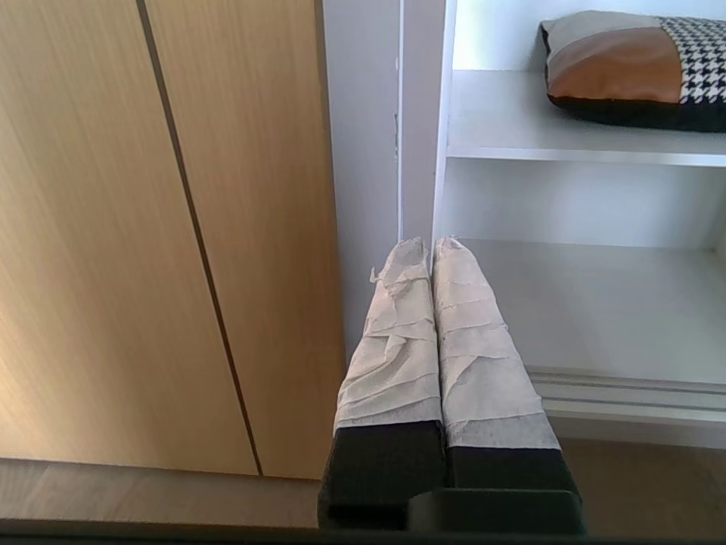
Estimate how far from the lens the spot at pixel (719,89) is.
A) 441 mm B) 719 mm
Answer: B) 719 mm
Ranking the spot at pixel (20,191) and the spot at pixel (91,487) by distance from the camera, which comes out farther?
A) the spot at pixel (20,191) B) the spot at pixel (91,487)
Answer: B) the spot at pixel (91,487)
Pick the farther one: the spot at pixel (643,315) or the spot at pixel (289,344).
A) the spot at pixel (643,315) B) the spot at pixel (289,344)
Answer: A) the spot at pixel (643,315)
Is the spot at pixel (157,365) set back farther from the camera than the spot at pixel (621,231)?
A) Yes B) No
Answer: B) No
